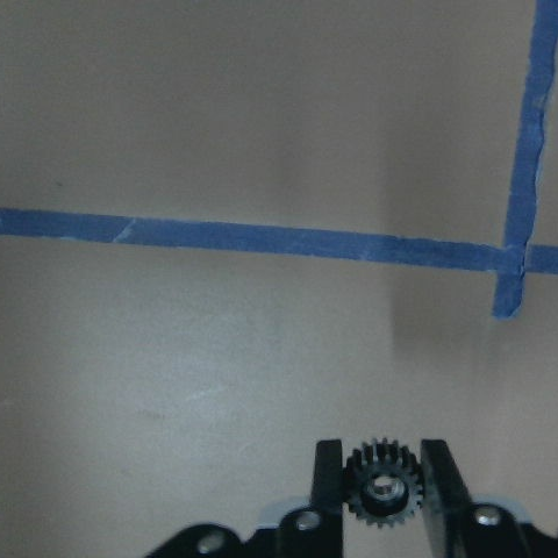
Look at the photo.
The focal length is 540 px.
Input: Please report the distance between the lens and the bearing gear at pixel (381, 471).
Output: The camera is 15.6 cm from the bearing gear at pixel (381, 471).
